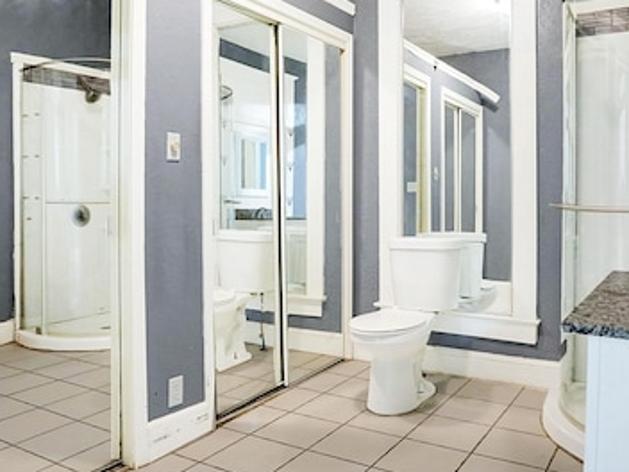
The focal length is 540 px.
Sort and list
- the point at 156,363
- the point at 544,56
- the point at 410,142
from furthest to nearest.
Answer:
the point at 410,142, the point at 544,56, the point at 156,363

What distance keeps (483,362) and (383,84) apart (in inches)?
69.3

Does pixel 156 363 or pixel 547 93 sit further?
pixel 547 93

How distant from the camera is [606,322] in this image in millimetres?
984

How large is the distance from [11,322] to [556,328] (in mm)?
2843

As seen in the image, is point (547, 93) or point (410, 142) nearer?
point (547, 93)

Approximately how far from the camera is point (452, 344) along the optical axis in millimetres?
3163

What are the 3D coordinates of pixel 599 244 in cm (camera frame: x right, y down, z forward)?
(130, 4, 233)

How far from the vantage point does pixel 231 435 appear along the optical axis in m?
2.46

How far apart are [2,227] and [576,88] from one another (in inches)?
108

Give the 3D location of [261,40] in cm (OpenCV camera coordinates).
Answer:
(-28, -107, 289)

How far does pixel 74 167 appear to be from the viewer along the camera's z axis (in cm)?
349

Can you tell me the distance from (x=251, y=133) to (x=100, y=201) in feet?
3.91

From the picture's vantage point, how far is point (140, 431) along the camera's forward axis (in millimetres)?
2186

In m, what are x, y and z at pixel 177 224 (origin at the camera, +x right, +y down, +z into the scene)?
(-0.56, -0.06, 2.30)

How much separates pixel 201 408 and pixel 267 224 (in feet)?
3.42

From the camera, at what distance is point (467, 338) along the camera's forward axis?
10.2 feet

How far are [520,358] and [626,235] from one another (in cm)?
101

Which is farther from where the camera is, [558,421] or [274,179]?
[274,179]

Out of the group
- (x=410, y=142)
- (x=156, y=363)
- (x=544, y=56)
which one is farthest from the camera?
(x=410, y=142)

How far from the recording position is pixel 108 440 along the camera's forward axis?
2.39m

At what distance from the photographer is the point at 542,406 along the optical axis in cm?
262

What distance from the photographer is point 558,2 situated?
8.85ft
